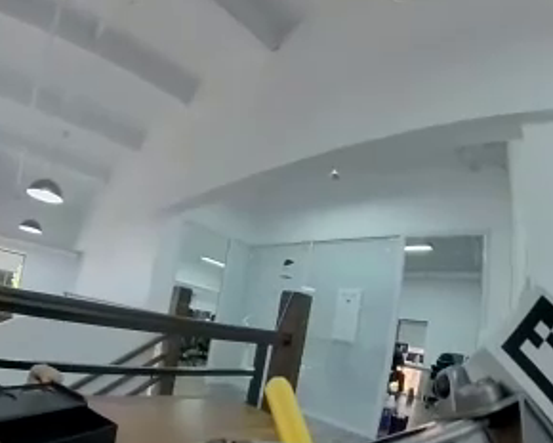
How far does the black box at x=29, y=430 sit from the point at x=418, y=316? Answer: 590 cm.
How far is the black box at x=29, y=430 from where the picture was taken? Answer: 31 cm.
Please identify which of the point at x=418, y=316 and the point at x=283, y=241 is nearest the camera. Answer: The point at x=283, y=241.
Looking at this photo, what's the depth of the point at x=184, y=298? Answer: 241 cm.
Estimate the camera's range to the point at x=206, y=235. Answer: 422 cm.
